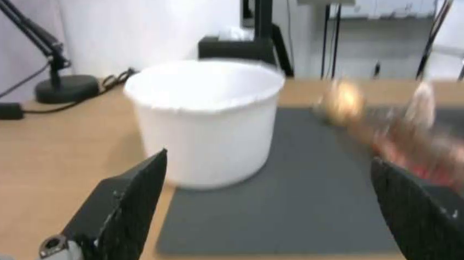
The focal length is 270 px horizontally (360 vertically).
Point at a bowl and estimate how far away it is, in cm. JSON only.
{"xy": [204, 116], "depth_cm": 30.5}
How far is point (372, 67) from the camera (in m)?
3.12
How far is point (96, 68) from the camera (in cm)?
86.1
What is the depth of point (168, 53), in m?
0.84
